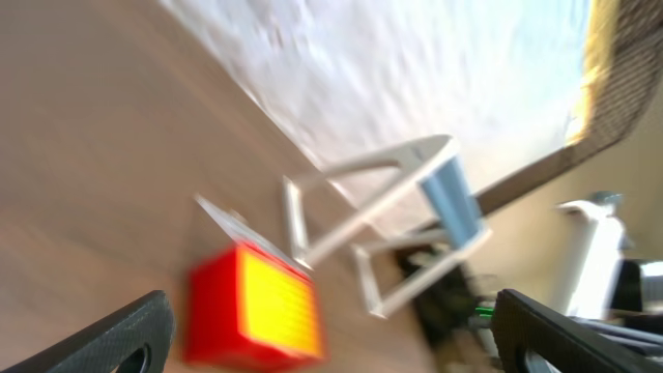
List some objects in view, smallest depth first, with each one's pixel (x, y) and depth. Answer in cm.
- red and yellow box: [250, 309]; 26.1 cm
- white chair: [430, 164]; 46.6 cm

